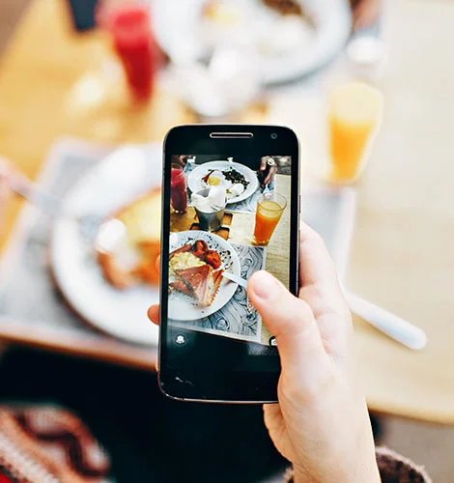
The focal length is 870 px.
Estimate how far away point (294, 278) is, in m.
0.44
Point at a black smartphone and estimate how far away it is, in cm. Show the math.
Pixel: (222, 258)
Opposite edges: (211, 401), (236, 125)
Size in pixels = sqrt((236 - 211)^2 + (401 - 125)^2) = 277 px
True size ≈ 14.2 cm
Depth = focal length * true size / size in pixels = 870 * 14.2 / 277 = 44.6 cm
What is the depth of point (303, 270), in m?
0.46
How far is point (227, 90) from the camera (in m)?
0.61
